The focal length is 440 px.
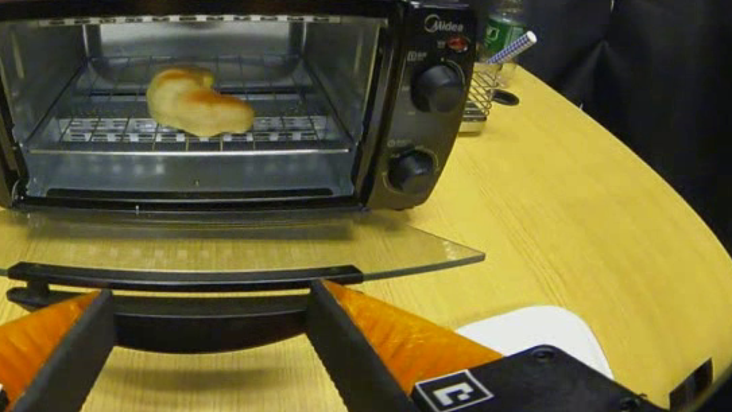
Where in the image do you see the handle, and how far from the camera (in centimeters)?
(184, 278), 14.6 centimeters

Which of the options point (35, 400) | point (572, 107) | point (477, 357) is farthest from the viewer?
point (572, 107)

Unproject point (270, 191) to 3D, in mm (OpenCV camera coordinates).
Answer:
(-67, -11, 296)

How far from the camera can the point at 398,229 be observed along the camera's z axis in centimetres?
33.4

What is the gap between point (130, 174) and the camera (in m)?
0.268

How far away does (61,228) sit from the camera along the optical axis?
0.830 feet

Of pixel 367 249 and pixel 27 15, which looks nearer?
pixel 27 15

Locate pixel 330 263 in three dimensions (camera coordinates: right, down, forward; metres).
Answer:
(-0.022, 0.045, 0.295)

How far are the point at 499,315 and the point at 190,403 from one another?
0.658 ft

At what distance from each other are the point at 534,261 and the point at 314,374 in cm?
19.6

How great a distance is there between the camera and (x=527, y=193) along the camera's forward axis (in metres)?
0.399

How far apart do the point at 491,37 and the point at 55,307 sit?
60.1 cm

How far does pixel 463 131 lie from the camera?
18.20 inches

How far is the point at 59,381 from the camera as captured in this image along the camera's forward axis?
8.3 centimetres

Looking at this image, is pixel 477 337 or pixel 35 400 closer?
pixel 35 400

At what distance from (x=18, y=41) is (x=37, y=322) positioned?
0.214 metres

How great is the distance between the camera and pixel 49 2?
0.146 metres

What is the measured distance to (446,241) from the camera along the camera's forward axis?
332mm
